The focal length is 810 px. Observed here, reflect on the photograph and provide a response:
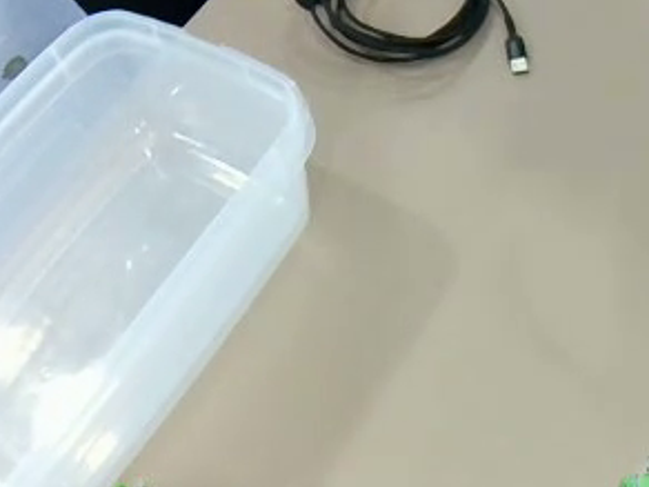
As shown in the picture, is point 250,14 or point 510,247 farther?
point 250,14

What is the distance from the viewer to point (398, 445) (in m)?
0.468

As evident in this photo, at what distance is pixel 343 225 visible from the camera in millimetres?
553

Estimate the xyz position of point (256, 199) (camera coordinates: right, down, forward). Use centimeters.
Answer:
(-3.7, -2.5, 44.2)

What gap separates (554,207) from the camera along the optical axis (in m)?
0.530

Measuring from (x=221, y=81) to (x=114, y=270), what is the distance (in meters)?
0.154

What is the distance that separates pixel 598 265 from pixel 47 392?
375mm

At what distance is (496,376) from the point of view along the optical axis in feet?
1.567

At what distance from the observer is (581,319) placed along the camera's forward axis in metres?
0.486

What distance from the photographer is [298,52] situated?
645mm

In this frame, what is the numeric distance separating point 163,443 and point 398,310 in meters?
0.173

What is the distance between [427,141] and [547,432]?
229 millimetres

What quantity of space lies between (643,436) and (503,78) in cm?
28.9

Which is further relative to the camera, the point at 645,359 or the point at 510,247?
the point at 510,247

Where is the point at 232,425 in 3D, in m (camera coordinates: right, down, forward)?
(-0.059, 0.113, 0.493)

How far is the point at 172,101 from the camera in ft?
1.841

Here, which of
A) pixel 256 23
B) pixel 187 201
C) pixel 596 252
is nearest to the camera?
pixel 596 252

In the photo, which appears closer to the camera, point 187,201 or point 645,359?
point 645,359

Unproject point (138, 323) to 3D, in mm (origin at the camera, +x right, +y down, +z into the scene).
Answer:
(-96, 40, 407)

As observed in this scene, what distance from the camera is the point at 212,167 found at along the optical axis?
58.0cm

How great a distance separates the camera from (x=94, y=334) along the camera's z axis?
53.1cm

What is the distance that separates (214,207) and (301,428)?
0.171 metres

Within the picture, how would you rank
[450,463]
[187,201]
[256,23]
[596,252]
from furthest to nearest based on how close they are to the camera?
[256,23] > [187,201] > [596,252] > [450,463]
